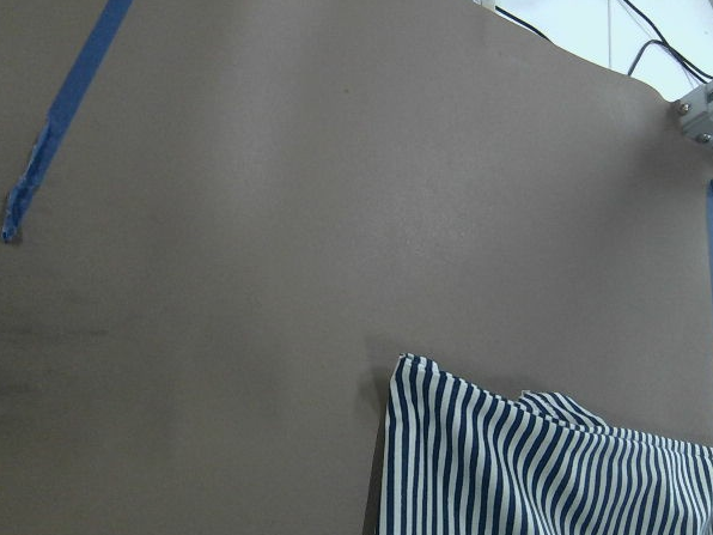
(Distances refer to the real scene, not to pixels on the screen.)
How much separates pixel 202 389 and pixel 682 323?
29.3 cm

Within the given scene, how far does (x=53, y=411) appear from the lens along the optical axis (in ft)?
0.676

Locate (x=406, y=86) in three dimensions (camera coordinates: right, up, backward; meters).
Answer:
(0.029, 0.106, -0.327)

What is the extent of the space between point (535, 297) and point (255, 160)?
16.8 cm

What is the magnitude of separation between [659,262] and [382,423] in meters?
0.225

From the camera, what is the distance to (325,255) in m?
0.271

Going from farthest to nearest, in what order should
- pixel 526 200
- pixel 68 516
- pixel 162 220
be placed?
pixel 526 200, pixel 162 220, pixel 68 516

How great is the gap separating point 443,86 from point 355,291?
0.149m

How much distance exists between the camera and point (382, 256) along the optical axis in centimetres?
28.2

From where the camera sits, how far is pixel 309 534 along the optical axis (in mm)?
225

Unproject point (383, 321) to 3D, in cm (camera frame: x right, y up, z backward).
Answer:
(1.3, -2.6, -27.0)

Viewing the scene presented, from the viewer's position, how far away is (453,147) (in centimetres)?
32.6

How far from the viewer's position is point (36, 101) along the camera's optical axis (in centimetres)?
24.3

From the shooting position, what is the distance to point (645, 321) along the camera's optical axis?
0.336 metres

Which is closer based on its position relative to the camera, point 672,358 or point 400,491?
point 400,491

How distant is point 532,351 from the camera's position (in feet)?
0.977

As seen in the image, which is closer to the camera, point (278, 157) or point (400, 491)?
point (400, 491)

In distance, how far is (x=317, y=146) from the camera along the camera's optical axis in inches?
11.43

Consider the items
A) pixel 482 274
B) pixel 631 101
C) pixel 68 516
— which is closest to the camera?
pixel 68 516

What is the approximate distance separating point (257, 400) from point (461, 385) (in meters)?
0.098

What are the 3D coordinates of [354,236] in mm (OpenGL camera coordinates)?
(-1, 16, -280)

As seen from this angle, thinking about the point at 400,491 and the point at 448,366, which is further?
the point at 448,366

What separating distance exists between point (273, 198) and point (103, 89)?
0.091 meters
